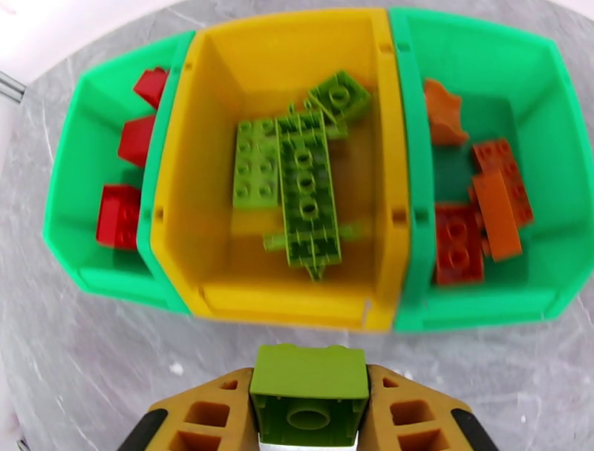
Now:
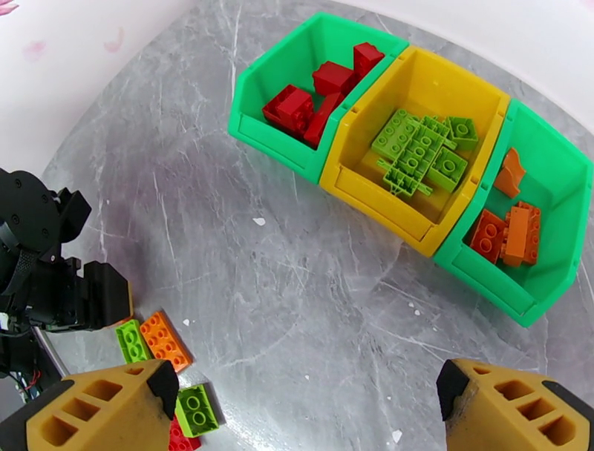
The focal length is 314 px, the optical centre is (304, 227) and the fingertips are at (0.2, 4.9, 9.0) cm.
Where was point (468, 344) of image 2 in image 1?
[489, 367]
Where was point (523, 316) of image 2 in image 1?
[545, 316]
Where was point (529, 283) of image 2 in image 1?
[535, 254]
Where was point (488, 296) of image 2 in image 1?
[492, 326]
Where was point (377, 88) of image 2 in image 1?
[172, 143]
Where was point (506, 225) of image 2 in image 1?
[476, 209]
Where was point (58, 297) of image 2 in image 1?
out of view
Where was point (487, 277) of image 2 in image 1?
[481, 312]
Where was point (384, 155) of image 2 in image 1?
[258, 207]
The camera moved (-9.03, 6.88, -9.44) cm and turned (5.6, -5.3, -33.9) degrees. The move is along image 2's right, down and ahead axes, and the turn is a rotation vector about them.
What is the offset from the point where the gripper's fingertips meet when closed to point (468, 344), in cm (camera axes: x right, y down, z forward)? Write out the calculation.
In image 1: (489, 367)
Lens distortion: too large to triangulate
Depth: about 24.6 cm
Right of the camera: about 15.4 cm
Down from the camera: about 11.0 cm
Offset = (right, down, depth) - fingertips = (15.4, 11.0, 24.6) - (0.2, 4.9, 9.0) = (15.2, 6.1, 15.6) cm
Would closing now pinch that exact spot? no
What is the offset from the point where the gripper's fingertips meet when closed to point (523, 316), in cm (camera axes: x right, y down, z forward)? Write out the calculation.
In image 1: (545, 316)
Lens distortion: too large to triangulate
Depth: about 21.5 cm
Right of the camera: about 19.5 cm
Down from the camera: about 7.9 cm
Offset = (right, down, depth) - fingertips = (19.5, 7.9, 21.5) - (0.2, 4.9, 9.0) = (19.3, 3.0, 12.5) cm
Would closing now pinch that exact spot? no
